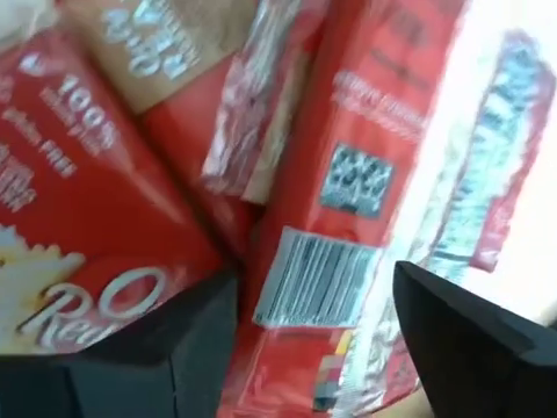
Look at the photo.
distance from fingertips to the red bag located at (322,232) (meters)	0.013
